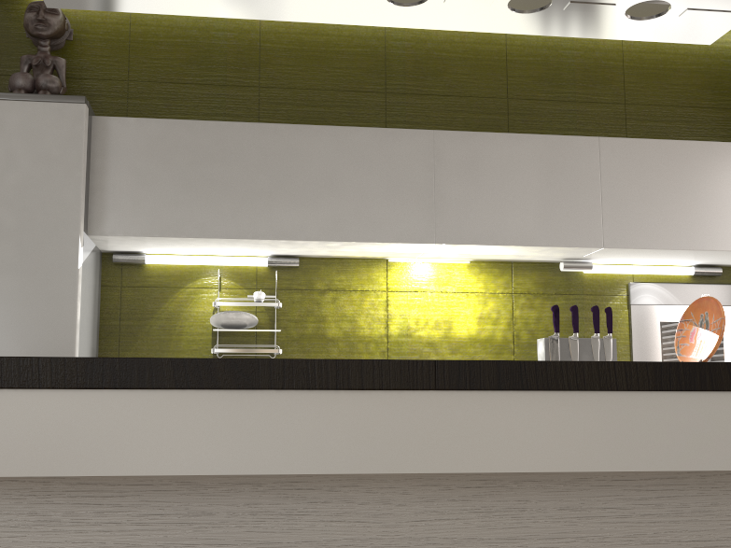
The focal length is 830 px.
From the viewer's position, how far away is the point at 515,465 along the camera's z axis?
4.77 ft

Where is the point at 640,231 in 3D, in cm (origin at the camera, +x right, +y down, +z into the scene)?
(104, -16, 317)

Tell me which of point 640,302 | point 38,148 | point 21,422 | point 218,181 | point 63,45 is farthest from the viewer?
point 640,302

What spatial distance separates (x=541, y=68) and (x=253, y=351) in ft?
5.64

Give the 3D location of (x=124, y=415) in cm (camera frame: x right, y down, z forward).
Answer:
(-40, 24, 136)

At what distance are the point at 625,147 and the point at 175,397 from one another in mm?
2359

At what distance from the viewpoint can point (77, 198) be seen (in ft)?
8.95

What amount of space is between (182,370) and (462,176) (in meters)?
1.91

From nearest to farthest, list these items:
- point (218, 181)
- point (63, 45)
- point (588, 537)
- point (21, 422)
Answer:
point (21, 422)
point (588, 537)
point (218, 181)
point (63, 45)

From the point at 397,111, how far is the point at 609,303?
118 cm

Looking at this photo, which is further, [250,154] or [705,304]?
[250,154]

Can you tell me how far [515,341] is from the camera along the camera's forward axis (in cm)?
338

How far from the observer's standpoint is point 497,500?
1645 mm

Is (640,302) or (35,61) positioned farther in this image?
(640,302)

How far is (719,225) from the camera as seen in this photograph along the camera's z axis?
10.6 feet

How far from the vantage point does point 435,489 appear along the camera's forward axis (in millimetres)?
1628

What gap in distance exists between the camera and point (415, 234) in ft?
9.95

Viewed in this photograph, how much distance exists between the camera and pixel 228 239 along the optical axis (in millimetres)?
2930

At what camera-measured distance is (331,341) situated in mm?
3259

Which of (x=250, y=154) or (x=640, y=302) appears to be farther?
(x=640, y=302)

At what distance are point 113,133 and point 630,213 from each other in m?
1.93

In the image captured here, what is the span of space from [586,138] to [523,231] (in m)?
0.45

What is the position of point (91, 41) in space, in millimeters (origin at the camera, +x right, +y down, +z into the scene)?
(-1093, -929, 3289)
